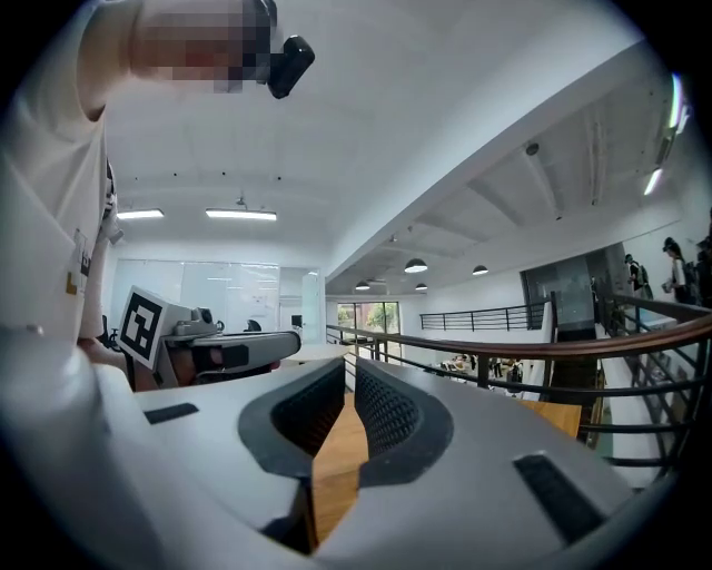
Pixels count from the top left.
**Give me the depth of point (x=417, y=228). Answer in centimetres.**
Along the camera's viewing axis, point (x=417, y=228) is 476.7 cm out.

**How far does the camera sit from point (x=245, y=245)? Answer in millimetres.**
The z-distance from the camera to point (x=245, y=245) is 3487 mm.

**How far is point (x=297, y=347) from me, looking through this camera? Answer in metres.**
The camera is separated from point (x=297, y=347) by 0.175 m.

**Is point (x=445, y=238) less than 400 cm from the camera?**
no

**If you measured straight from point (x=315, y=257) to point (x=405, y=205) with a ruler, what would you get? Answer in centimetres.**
The straight-line distance between point (x=315, y=257) and point (x=405, y=205) is 297.4 cm.

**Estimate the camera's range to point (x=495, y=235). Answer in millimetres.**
The depth of point (x=495, y=235) is 4921 mm.

